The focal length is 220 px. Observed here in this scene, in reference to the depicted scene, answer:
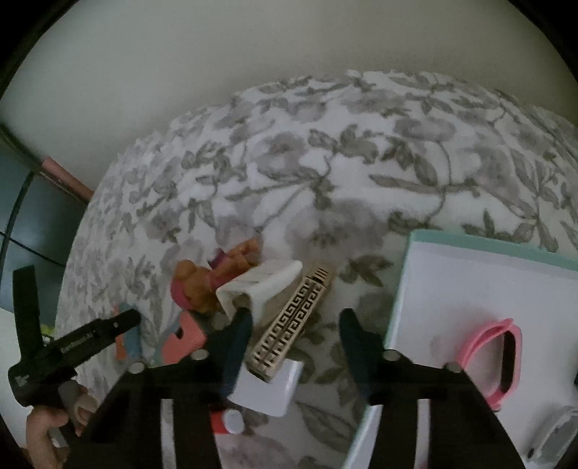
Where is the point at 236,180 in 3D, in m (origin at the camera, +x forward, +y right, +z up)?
(0.218, -0.058, 0.076)

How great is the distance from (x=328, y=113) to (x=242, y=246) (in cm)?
18.2

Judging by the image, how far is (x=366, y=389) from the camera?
6.6cm

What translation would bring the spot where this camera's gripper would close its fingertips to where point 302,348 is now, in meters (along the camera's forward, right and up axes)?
(0.015, 0.006, -0.029)

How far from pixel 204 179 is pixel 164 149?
0.686ft

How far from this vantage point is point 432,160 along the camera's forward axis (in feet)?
0.499

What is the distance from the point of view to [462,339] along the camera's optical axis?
0.345ft

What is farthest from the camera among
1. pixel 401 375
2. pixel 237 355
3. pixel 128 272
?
pixel 128 272

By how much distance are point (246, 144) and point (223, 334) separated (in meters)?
0.229

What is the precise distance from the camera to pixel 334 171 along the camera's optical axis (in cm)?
18.4

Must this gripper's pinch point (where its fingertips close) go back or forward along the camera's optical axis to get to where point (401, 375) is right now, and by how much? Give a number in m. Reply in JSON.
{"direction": "back", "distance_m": 0.065}

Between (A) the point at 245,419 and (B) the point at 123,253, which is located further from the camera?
(B) the point at 123,253

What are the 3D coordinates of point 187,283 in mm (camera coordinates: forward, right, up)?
(154, -80, -22)

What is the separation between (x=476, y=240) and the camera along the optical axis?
10.1cm

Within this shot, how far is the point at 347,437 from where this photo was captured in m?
0.109

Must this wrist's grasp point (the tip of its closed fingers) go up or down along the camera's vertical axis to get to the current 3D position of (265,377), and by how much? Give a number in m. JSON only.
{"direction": "down", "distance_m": 0.028}

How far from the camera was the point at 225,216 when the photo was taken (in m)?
0.204

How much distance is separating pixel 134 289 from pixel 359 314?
262 mm

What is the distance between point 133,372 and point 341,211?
6.29 inches

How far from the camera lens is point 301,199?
0.562 feet

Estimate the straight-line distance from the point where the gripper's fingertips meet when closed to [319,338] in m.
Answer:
0.030

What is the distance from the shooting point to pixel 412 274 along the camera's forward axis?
0.133 metres

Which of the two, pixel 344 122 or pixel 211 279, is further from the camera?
pixel 344 122

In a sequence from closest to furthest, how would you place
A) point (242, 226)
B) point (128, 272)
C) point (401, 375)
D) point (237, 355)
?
1. point (401, 375)
2. point (237, 355)
3. point (242, 226)
4. point (128, 272)

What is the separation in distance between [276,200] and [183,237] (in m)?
0.118

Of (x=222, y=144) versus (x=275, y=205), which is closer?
(x=275, y=205)

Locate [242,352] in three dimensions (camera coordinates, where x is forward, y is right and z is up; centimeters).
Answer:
(9.3, -2.3, -4.5)
